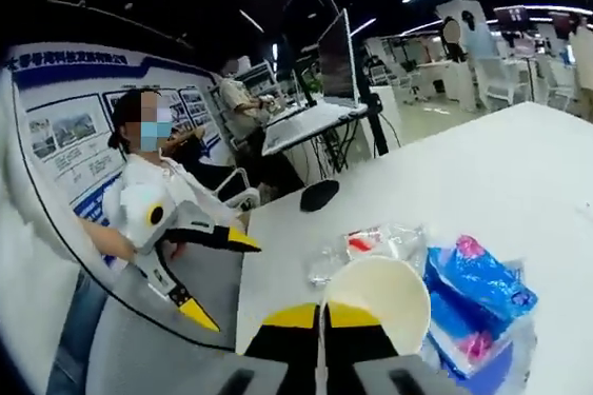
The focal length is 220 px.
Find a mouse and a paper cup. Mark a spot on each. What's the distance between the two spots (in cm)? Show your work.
Mouse: pixel (318, 195), depth ≈ 48.9 cm
Paper cup: pixel (378, 292), depth ≈ 11.9 cm
Offset in the image plane ≈ 7.7 cm
Depth offset = 48.9 - 11.9 = 37.0 cm
Distance = √(offset in the image plane² + depth offset²) = √(7.7² + 37.0²) = 37.8 cm
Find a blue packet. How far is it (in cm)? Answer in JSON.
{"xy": [478, 299], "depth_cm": 14.4}
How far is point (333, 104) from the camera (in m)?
0.641
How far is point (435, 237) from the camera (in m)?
0.286
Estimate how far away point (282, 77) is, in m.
4.342
